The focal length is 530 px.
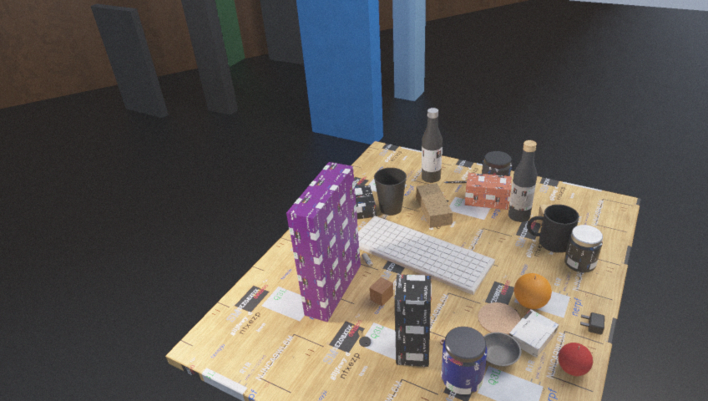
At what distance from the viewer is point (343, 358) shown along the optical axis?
1128 millimetres

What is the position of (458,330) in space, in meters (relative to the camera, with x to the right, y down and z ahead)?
(0.203, 0.252, 1.027)

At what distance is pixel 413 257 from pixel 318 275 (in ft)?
1.03

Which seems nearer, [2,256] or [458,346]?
[458,346]

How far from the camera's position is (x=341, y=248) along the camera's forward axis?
47.35 inches

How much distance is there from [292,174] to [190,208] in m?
0.56

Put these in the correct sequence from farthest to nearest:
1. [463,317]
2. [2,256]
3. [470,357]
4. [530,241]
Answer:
1. [2,256]
2. [530,241]
3. [463,317]
4. [470,357]

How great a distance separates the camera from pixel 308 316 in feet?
4.03

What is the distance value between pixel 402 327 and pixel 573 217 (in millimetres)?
594

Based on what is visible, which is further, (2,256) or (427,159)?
(2,256)

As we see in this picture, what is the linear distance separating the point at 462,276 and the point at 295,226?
0.46 meters

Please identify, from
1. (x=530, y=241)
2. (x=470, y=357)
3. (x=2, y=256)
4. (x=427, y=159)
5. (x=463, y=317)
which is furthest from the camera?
(x=2, y=256)

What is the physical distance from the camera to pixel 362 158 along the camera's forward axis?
1776 millimetres

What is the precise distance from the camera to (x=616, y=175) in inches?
105.28

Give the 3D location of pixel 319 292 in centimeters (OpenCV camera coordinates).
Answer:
(-7.6, 20.2, 116.0)

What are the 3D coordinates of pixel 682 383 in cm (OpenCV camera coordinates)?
(106.7, 59.2, 172.2)

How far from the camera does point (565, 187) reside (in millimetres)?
1571

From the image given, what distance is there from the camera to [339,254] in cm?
120.0

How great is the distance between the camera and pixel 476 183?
1496 mm

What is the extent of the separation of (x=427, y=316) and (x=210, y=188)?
6.692ft

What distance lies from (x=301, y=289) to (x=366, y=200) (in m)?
0.41

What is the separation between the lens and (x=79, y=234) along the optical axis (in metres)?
2.56
